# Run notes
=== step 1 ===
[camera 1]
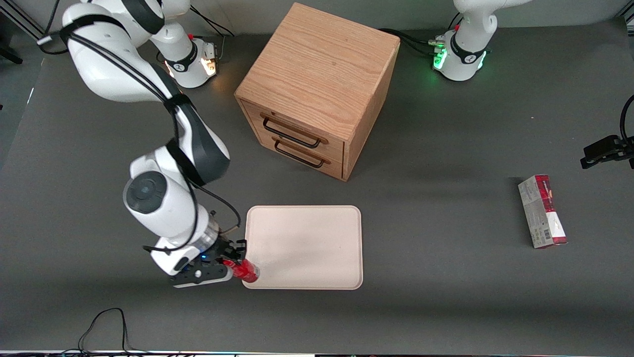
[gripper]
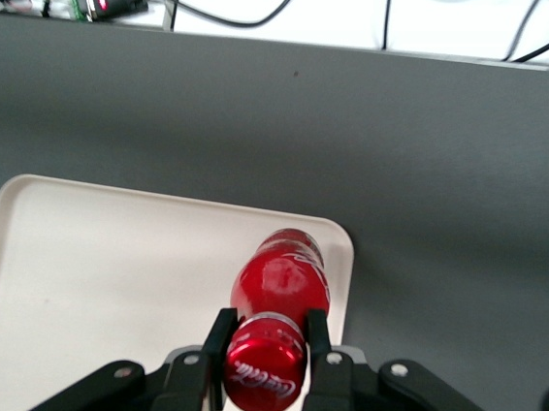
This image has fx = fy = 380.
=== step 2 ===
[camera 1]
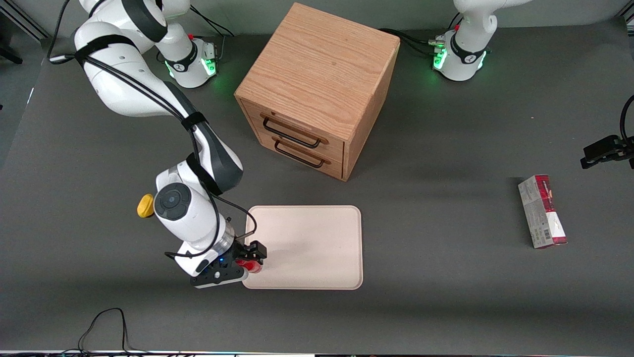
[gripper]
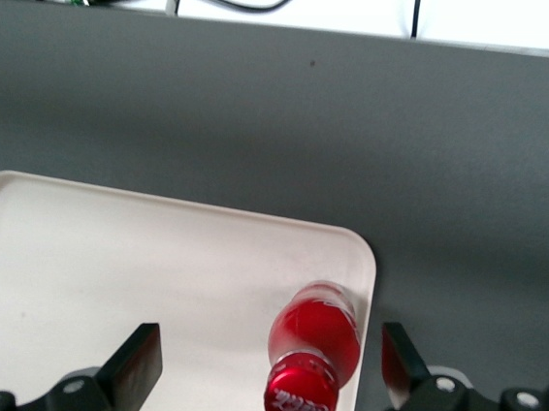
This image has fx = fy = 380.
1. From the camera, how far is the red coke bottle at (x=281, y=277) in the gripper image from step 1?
6.8 inches
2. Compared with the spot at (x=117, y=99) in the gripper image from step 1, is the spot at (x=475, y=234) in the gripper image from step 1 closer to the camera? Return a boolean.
true
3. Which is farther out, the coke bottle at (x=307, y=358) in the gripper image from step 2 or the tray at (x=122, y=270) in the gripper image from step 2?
the tray
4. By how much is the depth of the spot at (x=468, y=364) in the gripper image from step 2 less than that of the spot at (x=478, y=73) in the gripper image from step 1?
2.8 inches
